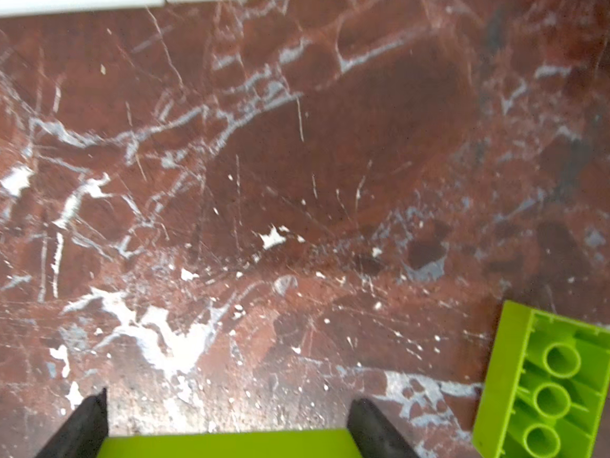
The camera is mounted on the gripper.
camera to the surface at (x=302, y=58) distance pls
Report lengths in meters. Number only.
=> 0.19
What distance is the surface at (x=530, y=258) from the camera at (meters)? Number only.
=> 0.19
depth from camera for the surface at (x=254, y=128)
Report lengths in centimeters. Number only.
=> 19
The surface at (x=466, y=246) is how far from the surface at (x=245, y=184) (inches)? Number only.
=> 4
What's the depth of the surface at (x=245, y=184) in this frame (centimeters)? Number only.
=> 19
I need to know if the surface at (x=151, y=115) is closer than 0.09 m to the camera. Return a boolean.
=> False
